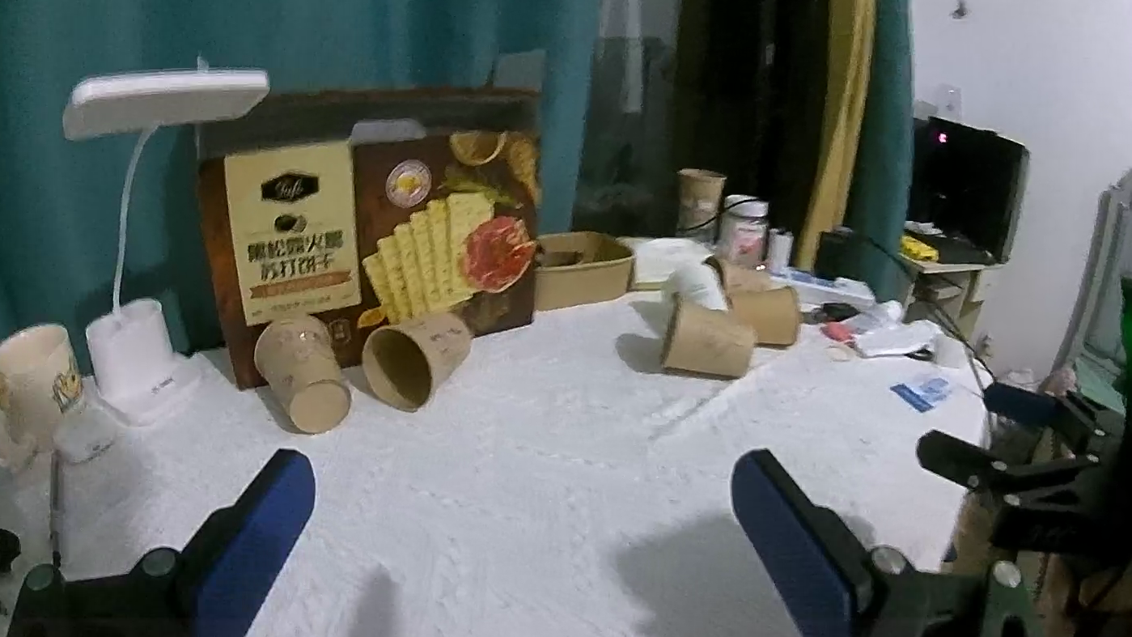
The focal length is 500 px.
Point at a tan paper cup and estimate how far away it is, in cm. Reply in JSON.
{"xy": [407, 362], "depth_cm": 44.6}
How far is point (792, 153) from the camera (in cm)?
108.9
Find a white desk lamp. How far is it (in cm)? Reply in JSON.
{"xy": [142, 376], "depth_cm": 37.3}
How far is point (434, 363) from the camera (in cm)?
40.1
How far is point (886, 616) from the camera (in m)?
0.049
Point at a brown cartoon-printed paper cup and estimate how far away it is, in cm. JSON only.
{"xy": [704, 339], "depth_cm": 45.3}
